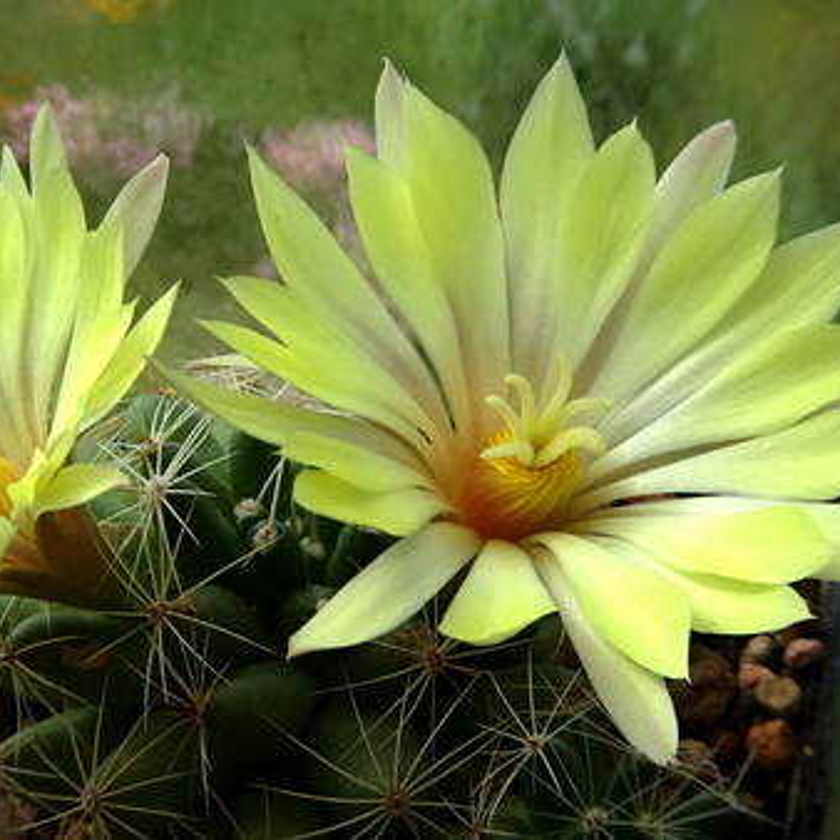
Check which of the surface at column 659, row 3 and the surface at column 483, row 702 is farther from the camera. surface at column 659, row 3
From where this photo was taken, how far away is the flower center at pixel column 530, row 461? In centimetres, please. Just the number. 10.8
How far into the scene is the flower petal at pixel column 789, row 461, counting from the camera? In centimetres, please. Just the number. 10.4
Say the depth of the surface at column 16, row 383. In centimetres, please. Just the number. 11.4
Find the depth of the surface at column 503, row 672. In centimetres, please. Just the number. 12.1
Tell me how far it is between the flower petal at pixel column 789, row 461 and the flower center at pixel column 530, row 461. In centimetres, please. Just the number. 2.0
